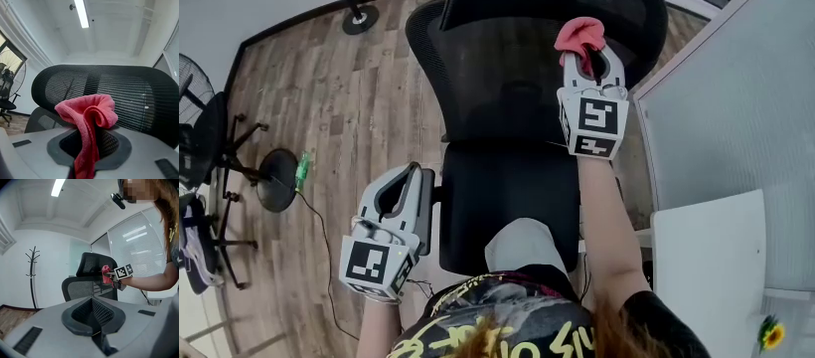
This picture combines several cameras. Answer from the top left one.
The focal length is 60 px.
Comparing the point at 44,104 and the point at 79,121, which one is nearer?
the point at 79,121

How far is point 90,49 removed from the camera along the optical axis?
2273mm

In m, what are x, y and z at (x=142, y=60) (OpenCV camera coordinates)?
(1.706, -0.957, 1.599)

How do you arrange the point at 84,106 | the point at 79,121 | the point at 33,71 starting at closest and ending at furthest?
the point at 79,121 < the point at 84,106 < the point at 33,71

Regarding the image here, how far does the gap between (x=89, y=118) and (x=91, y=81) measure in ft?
0.330

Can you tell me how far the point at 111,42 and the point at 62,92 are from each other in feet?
8.726

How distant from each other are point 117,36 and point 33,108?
12.397 feet

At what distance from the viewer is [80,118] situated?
0.082 m

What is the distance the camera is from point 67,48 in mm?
2584

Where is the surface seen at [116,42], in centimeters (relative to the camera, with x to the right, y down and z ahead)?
(97.1, -171.9, 190.5)

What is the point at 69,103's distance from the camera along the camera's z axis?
0.099 m

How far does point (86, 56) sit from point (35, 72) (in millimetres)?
1989

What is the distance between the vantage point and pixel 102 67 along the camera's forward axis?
0.551ft

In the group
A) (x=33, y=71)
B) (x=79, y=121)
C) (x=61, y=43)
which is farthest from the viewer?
(x=61, y=43)

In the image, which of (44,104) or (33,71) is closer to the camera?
(44,104)

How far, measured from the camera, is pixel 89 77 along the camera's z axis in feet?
0.556

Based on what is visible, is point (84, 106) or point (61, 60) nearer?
point (84, 106)

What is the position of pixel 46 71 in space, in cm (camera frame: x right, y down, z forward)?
(-13.5, -5.5, 17.5)

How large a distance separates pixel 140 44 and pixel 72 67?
273.9 cm

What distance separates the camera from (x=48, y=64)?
6.490ft

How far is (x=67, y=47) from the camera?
2.565m

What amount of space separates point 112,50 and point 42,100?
284.1 cm

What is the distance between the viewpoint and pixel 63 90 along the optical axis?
168 mm
